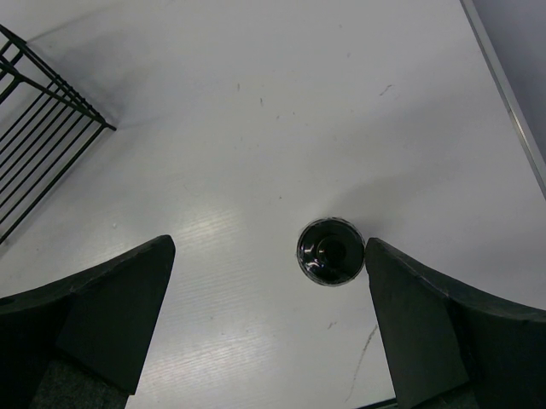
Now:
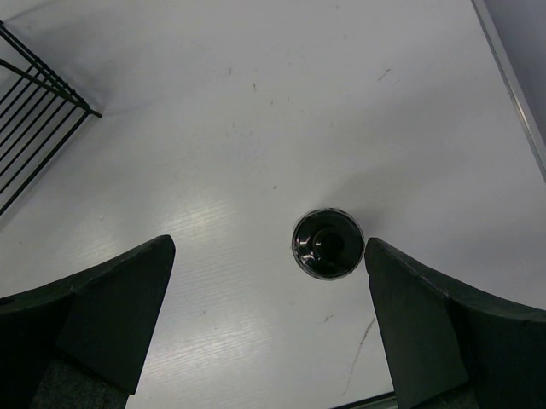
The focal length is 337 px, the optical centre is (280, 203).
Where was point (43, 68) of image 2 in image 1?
[62, 84]
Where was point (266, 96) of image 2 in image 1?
[272, 111]
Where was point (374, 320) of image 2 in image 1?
[376, 326]
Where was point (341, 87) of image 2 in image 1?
[344, 102]
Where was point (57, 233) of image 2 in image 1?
[72, 240]
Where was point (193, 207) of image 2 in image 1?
[202, 216]
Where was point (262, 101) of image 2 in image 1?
[268, 115]
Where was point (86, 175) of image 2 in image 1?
[100, 186]
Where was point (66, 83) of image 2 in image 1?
[83, 99]
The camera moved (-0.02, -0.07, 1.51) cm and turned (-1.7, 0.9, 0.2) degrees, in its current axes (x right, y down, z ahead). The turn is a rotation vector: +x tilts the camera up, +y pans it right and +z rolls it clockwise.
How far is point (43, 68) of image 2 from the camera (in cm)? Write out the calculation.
Same point in image 1: (62, 84)
Lens distortion: small
With the camera's turn undone = (62, 84) rotated by (1.7, -0.9, -0.2) degrees = (51, 72)
Disparity in x = 51 - 43 = 8 px, too small to triangulate
Depth: about 40.7 cm
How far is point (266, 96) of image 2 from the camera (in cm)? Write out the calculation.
Same point in image 1: (272, 111)
Lens distortion: small
With the camera's turn undone = (272, 111) rotated by (1.7, -0.9, -0.2) degrees = (266, 100)
Disparity in y = 100 - 96 = 4 px, too small to triangulate
Depth: about 38.9 cm
